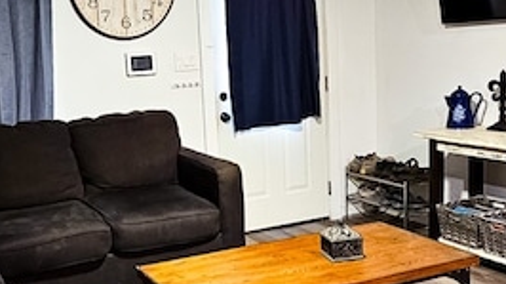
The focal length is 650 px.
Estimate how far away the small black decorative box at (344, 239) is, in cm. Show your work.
Opposite edges: (319, 241), (363, 241)
Actual size ≈ 17.5 cm
Size in pixels = 363 - 319 = 44 px
Distance = focal length × actual size / size in pixels = 650 × 17.5 / 44 = 258.5 cm
